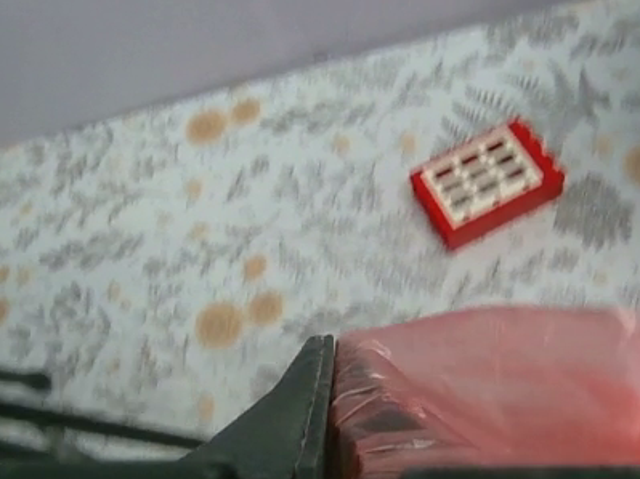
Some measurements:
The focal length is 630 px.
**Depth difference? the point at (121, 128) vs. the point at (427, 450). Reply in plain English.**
It's 21.9 inches farther away.

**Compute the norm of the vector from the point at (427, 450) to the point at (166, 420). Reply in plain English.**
About 17.3 inches.

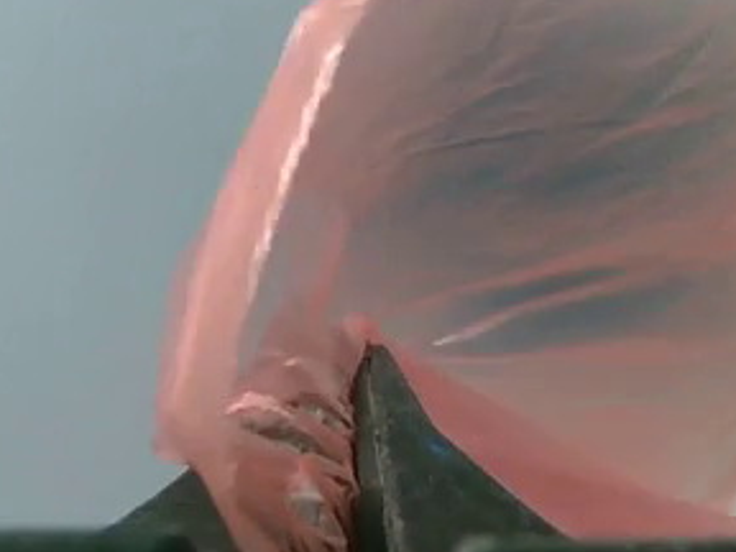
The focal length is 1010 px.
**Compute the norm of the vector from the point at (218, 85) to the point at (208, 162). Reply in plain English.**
About 2.6 inches.

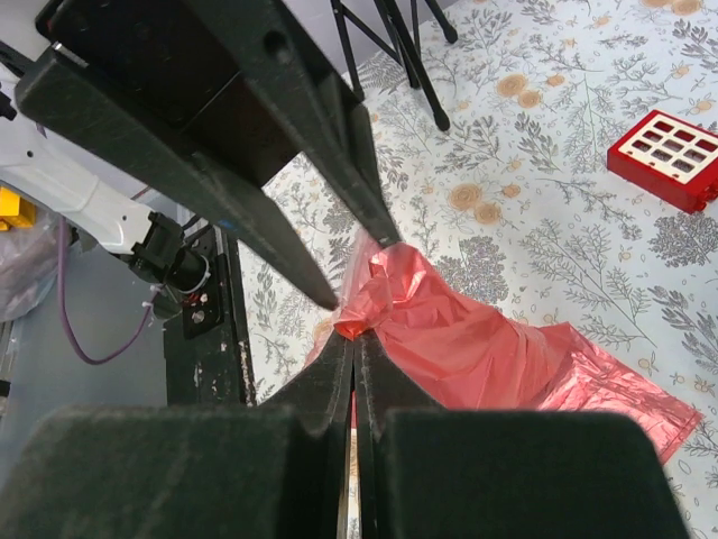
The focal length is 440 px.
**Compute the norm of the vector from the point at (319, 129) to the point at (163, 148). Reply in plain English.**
About 2.1 inches.

